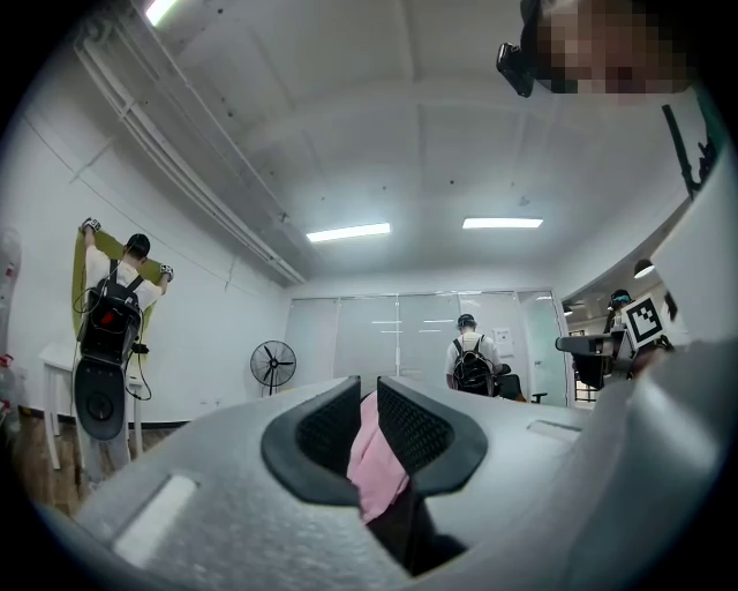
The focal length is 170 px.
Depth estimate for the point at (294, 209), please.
About 3.09 metres from the camera.

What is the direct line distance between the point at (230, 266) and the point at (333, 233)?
~1.84 metres

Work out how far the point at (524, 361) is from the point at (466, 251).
About 2.41 metres, straight-line.

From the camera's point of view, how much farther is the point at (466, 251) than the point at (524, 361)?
The gap is 1.05 metres.

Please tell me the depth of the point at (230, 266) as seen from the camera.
Around 2.42 metres.

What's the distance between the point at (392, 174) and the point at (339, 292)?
Straight line: 2.34 metres.

